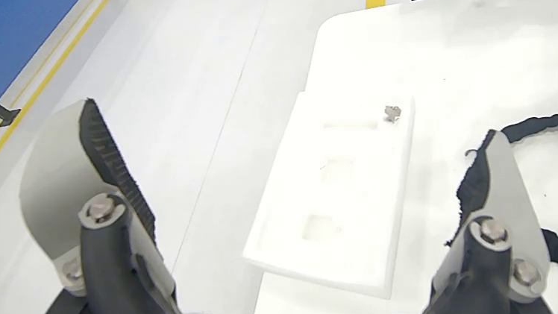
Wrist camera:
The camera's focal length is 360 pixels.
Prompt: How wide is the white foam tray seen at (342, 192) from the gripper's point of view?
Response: 20.4 centimeters

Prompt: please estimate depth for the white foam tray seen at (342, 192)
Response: 50.9 centimeters

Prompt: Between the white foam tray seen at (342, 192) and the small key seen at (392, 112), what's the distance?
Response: 14.5 centimeters

